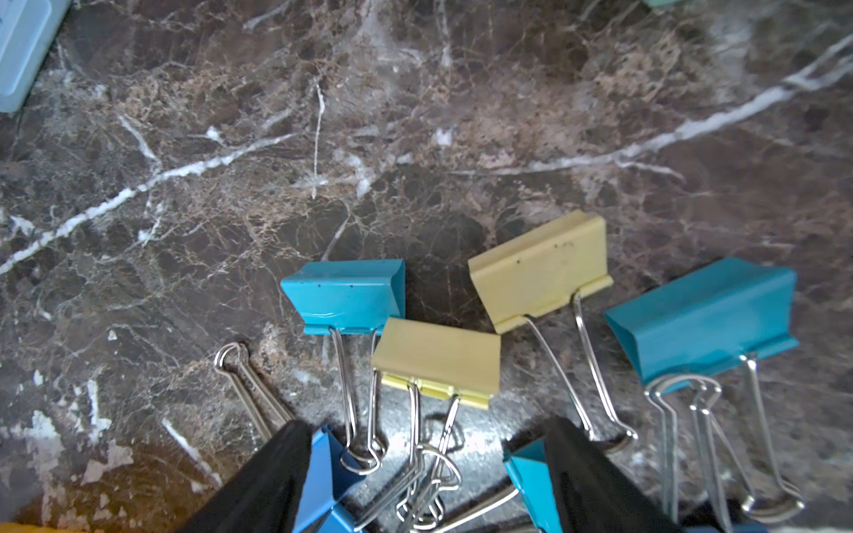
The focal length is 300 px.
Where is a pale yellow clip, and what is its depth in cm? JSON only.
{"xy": [448, 359], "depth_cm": 11.9}
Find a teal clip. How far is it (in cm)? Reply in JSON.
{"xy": [718, 315], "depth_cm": 10.2}
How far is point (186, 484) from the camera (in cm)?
17.7
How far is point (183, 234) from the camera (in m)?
0.167
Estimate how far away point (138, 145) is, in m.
0.170
